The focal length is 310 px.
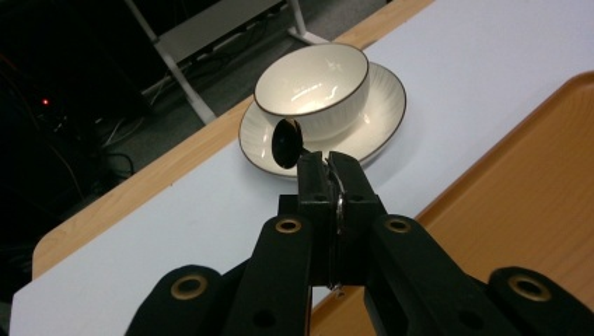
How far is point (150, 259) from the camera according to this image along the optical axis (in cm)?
30.6

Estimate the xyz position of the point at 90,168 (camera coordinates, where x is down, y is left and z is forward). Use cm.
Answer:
(0.2, 93.2, 136.0)

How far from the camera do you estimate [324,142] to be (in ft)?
1.056

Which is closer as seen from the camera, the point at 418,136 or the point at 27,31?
the point at 418,136

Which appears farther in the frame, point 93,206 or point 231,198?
point 93,206

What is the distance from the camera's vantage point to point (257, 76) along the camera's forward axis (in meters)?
1.748

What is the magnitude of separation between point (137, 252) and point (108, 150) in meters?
1.656

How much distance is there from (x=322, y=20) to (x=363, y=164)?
6.310 feet

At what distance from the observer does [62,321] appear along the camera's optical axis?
0.953ft

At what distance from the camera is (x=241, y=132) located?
1.115ft

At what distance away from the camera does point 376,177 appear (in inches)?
11.41

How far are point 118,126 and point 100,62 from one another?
0.526 m

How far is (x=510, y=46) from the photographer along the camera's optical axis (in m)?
0.349

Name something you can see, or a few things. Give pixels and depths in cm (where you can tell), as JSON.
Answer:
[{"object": "white bowl", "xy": [313, 88], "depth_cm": 34.6}, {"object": "dark spoon", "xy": [287, 143]}, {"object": "white saucer", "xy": [381, 119], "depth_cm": 31.8}]

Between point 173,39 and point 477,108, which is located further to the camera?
point 173,39

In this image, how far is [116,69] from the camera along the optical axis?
1377 mm

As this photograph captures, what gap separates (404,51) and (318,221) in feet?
1.274

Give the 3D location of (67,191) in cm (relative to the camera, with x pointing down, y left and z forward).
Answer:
(9.4, 94.3, 124.0)
